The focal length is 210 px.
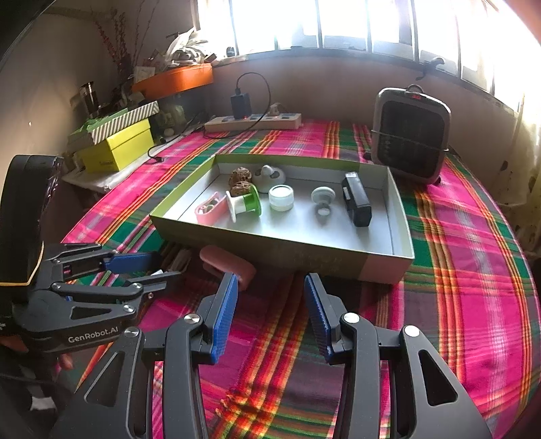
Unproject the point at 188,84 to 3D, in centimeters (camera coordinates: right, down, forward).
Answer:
(-23.4, -41.6, 47.3)

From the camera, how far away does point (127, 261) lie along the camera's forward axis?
15.4 cm

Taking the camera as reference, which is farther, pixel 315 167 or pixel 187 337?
pixel 315 167

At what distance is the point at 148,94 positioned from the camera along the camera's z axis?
1.585 ft

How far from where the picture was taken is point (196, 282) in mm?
171

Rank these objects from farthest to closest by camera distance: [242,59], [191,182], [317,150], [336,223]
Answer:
[242,59]
[317,150]
[191,182]
[336,223]

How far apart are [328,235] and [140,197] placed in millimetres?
293

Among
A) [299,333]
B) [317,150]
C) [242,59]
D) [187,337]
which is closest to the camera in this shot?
[187,337]

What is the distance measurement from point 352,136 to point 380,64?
256 mm

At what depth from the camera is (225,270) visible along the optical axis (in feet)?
0.498

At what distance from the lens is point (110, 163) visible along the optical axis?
1.337 ft

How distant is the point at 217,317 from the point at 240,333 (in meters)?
0.068

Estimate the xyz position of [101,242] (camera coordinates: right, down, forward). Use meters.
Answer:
(-0.237, 0.022, 0.224)

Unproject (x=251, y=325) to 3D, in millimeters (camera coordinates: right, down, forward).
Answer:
(-13, 72, 139)

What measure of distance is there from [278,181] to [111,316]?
22.0 cm

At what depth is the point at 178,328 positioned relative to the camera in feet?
0.226

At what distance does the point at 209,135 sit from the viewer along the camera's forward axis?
490 mm

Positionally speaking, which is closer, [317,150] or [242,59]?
[317,150]

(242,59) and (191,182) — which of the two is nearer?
(191,182)

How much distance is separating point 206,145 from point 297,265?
374 millimetres

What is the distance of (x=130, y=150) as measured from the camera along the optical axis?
430 mm

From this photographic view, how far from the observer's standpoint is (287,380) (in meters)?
0.107

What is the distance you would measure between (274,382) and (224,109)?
2.453 ft
